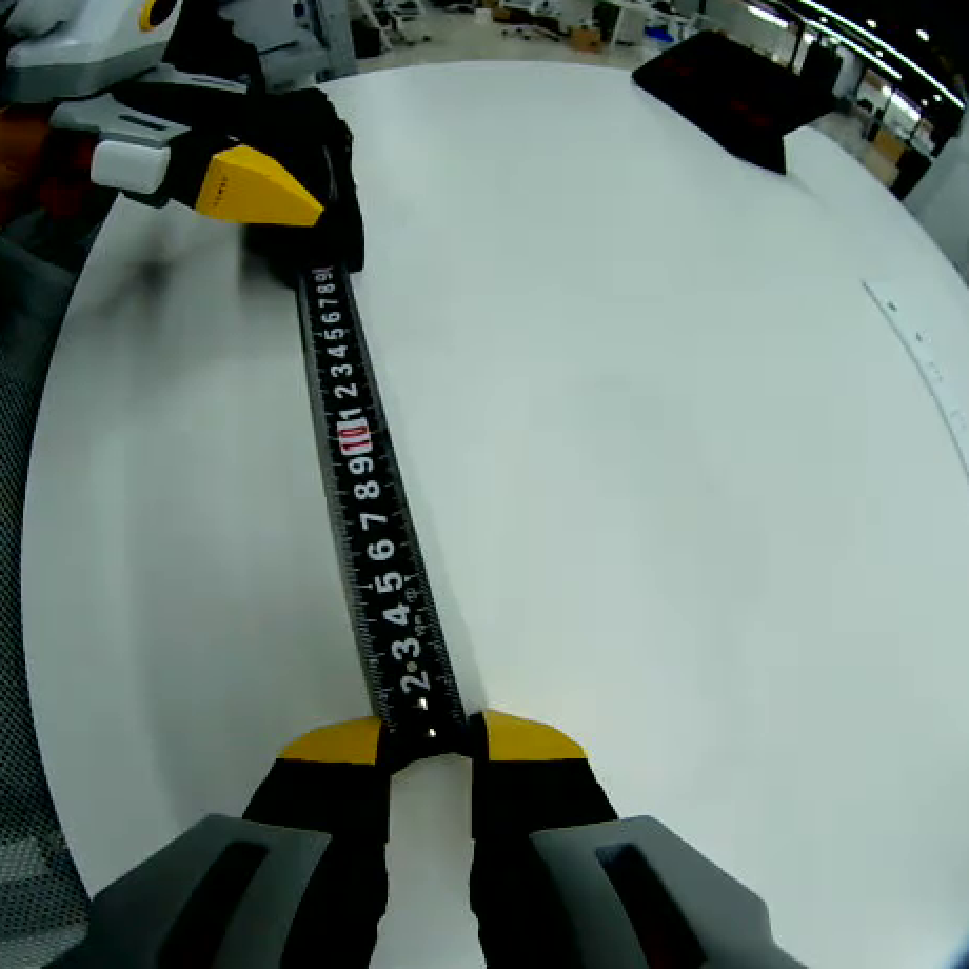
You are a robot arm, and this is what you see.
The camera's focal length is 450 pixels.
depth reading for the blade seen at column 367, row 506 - 12 cm
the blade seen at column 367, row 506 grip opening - 2 cm
